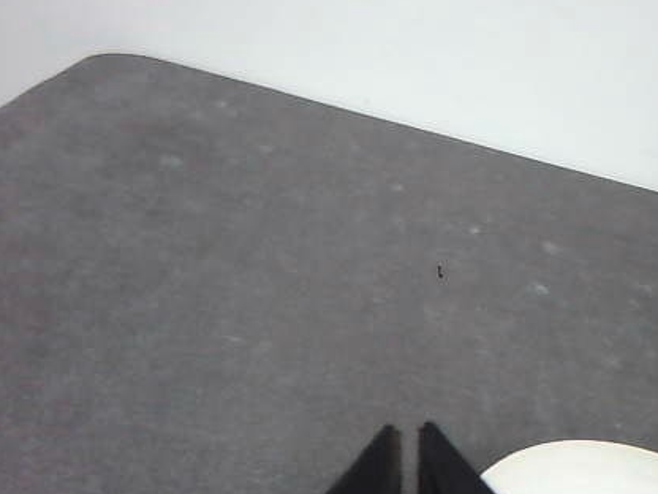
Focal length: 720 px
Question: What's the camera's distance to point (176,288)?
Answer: 16.6 in.

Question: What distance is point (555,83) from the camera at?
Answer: 27.8 in.

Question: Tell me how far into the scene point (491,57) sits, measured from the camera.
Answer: 27.8 in.

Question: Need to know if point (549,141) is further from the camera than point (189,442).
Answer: Yep.

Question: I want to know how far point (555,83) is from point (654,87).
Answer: 3.8 in.

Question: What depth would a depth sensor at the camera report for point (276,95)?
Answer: 29.1 in.

